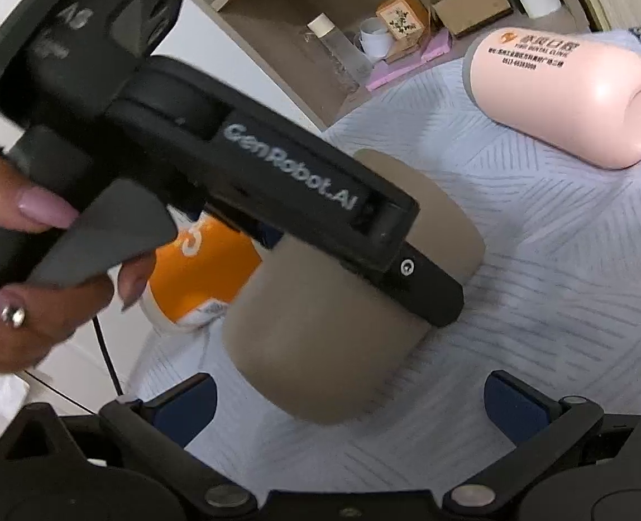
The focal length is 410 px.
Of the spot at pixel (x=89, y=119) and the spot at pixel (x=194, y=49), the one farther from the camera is the spot at pixel (x=194, y=49).
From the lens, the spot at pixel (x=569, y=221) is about 16.3 centimeters away.
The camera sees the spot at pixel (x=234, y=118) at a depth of 8.9 centimeters.
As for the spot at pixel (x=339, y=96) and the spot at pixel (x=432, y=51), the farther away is the spot at pixel (x=339, y=96).
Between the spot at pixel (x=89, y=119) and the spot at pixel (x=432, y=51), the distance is 66.2 centimeters.
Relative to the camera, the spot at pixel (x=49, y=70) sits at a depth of 8.7 centimeters.
